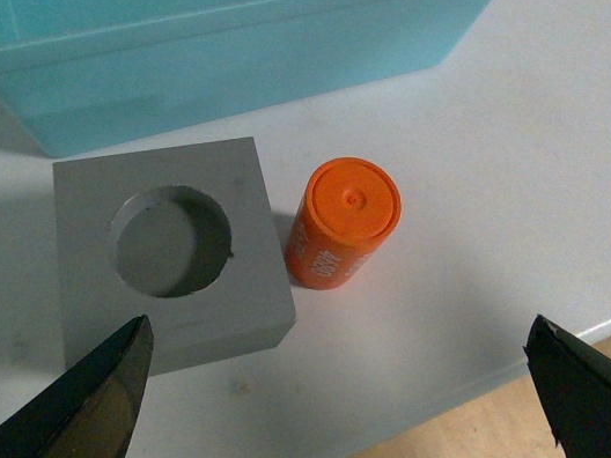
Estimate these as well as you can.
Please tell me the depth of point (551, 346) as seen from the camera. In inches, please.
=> 3.7 inches
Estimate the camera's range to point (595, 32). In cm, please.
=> 40.0 centimetres
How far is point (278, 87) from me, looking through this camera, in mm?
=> 291 millimetres
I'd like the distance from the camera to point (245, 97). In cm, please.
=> 28.7 centimetres
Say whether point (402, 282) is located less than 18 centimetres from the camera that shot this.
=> no
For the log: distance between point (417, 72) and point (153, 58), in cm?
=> 20.5 centimetres
